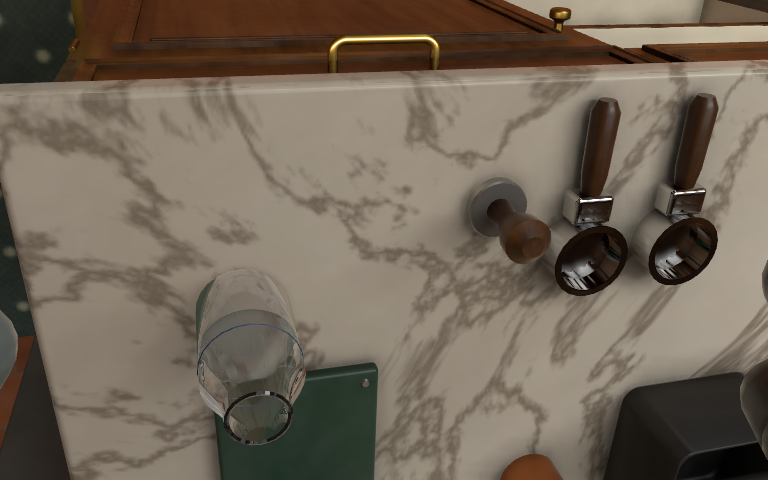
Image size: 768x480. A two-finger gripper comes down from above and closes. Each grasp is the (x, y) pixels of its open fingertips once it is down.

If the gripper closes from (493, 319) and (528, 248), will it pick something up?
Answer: No

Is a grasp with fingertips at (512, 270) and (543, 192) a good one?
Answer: Yes

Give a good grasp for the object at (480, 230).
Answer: [[487, 253], [543, 203]]

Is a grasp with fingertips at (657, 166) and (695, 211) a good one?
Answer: No

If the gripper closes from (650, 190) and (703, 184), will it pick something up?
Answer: Yes

